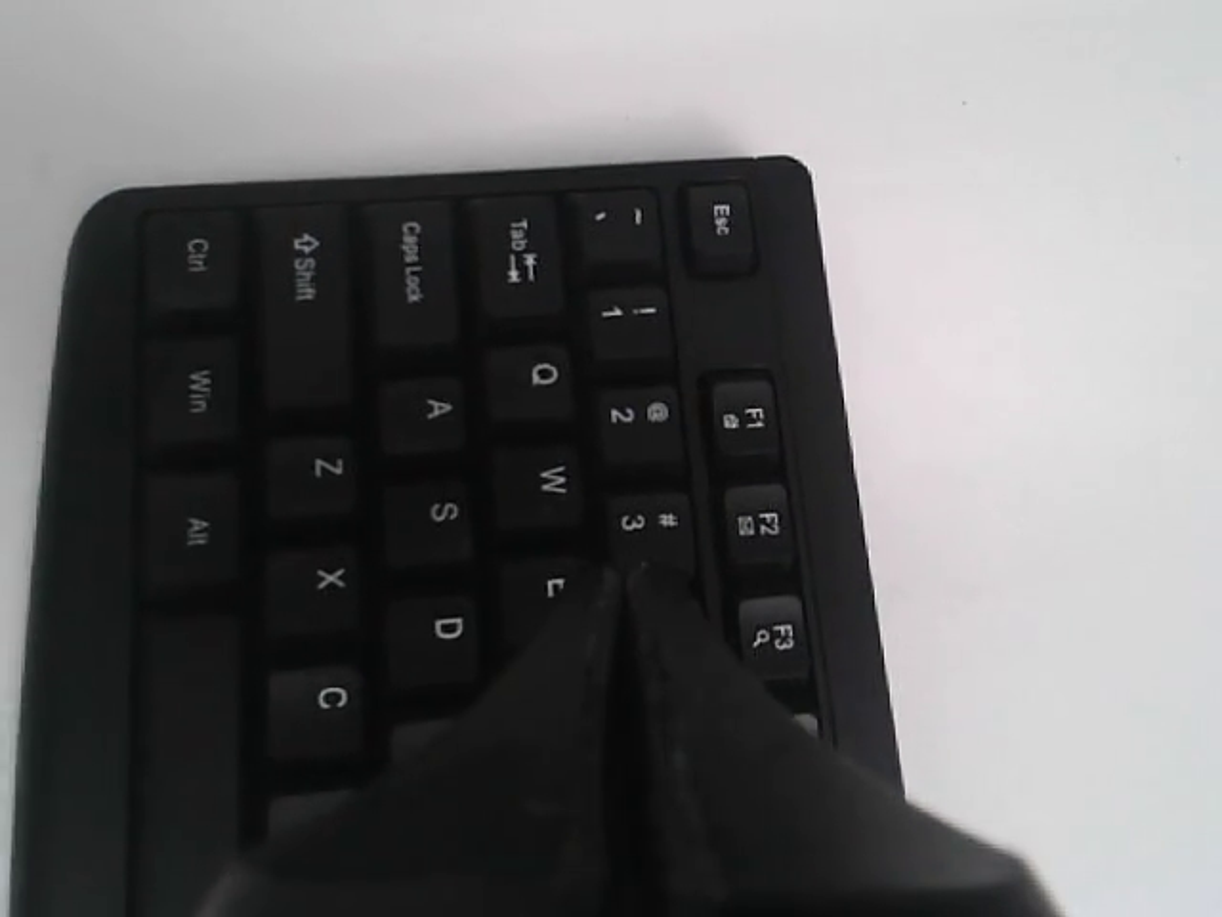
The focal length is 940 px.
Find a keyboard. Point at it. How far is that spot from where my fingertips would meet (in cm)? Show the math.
Where the fingertips would meet: at (622, 684), depth ≈ 12.0 cm
Keyboard: at (230, 419), depth ≈ 16.2 cm
Forward = object depth - fingertip depth = 16.2 - 12.0 = 4.2 cm
Right of the fingertips ≈ -6.6 cm
Down from the fingertips ≈ -3.4 cm
Total distance = √(forward² + right² + down²) = √(4.2² + (-6.6)² + (-3.4)²) = 8.5 cm
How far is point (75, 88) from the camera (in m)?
0.188
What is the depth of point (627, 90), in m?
0.197
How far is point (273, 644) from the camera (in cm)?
15.5
